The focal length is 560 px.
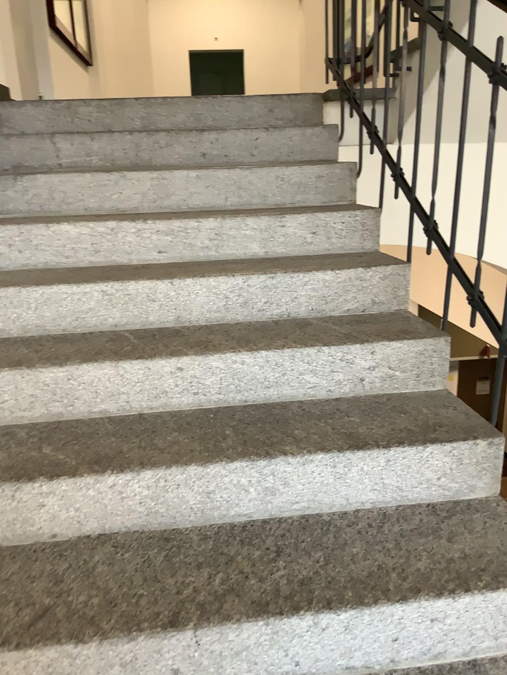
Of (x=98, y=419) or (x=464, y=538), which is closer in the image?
(x=464, y=538)

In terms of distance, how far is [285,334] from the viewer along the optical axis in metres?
1.65

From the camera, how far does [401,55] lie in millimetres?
2539

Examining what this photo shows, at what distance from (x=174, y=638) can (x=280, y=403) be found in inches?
27.6

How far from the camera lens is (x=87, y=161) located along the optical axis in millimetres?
2354

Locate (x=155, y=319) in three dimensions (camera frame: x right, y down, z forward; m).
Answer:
(-0.30, -0.03, 1.73)

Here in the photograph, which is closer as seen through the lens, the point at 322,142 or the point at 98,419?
the point at 98,419

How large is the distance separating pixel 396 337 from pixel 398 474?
1.40 feet

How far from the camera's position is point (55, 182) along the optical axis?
2195 millimetres

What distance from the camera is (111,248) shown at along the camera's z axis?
76.7 inches

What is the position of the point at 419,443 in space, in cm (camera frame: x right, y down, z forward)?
(40, 27, 133)

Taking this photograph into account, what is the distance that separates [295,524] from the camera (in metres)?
1.17

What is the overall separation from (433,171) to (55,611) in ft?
6.46

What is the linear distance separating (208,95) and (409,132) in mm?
1059

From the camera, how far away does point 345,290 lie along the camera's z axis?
71.4 inches

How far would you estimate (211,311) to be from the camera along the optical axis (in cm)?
175

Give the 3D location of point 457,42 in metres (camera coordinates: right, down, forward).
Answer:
(0.57, -0.80, 1.56)

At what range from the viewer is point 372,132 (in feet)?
6.64

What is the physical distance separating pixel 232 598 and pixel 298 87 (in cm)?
292

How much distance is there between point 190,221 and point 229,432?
1.00m

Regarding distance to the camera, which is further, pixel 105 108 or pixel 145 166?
pixel 105 108

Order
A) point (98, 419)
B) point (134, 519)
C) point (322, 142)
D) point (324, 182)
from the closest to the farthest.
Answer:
point (134, 519), point (98, 419), point (324, 182), point (322, 142)

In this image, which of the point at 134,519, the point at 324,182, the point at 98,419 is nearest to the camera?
the point at 134,519
